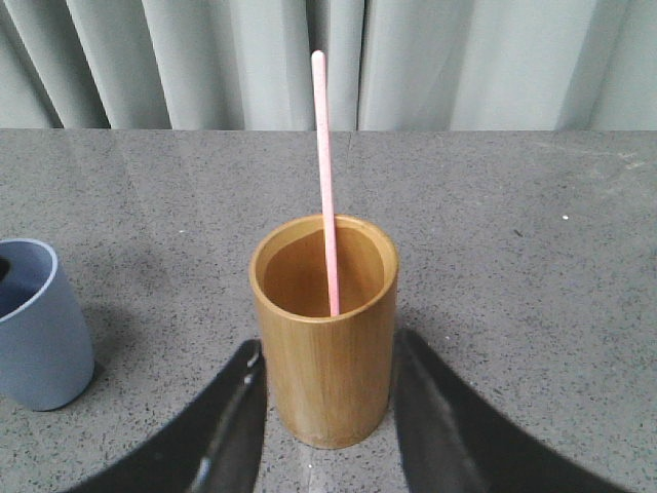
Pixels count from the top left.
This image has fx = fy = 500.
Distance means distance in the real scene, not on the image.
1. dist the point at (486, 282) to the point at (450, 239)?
~5.9 centimetres.
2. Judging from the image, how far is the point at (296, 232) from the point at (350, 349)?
~8.0 centimetres.
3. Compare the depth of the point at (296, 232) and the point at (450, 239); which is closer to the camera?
The point at (296, 232).
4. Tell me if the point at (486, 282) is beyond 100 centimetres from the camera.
No.
